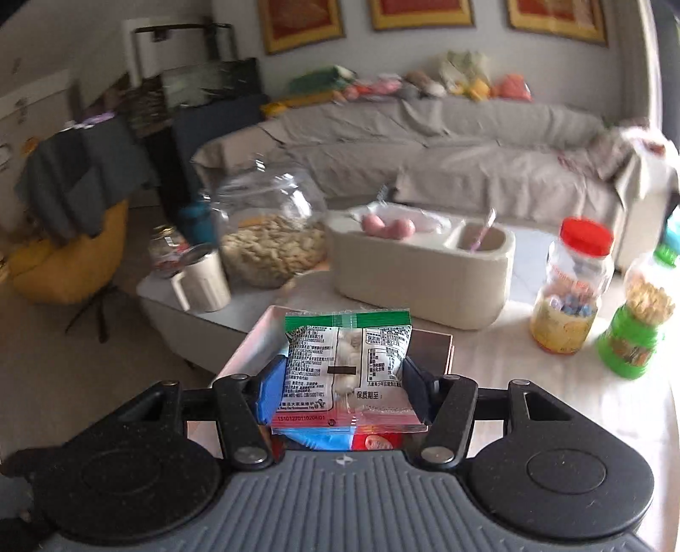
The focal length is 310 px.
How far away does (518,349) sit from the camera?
1.078 ft

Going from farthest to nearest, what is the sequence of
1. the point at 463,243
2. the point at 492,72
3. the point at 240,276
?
the point at 492,72
the point at 240,276
the point at 463,243

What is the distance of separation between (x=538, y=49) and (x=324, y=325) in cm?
220.4

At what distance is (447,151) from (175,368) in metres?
1.585

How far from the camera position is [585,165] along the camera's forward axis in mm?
1078

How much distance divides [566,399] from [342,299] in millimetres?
318

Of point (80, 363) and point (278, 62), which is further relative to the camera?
point (278, 62)

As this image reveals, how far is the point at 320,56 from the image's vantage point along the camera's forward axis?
1.878 meters

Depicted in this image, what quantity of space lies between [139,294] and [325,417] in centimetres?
92.3

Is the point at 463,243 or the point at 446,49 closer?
the point at 463,243

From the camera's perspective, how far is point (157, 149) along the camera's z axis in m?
1.701

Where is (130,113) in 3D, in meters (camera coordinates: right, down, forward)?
(-1.541, -1.259, 1.649)

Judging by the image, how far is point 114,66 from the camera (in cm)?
221.5

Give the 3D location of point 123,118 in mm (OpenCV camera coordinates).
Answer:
(-1023, -784, 1054)

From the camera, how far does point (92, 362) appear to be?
3.856ft

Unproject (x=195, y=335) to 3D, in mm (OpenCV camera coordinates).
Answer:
(-381, 124, 751)

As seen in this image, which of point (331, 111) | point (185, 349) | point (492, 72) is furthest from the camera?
point (331, 111)

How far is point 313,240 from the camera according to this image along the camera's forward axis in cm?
69.0

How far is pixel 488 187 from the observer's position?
1.200m

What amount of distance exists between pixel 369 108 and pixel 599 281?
1.923m

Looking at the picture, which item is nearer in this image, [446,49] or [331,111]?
[446,49]

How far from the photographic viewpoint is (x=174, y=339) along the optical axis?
863mm

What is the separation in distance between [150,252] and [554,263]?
3.209 ft
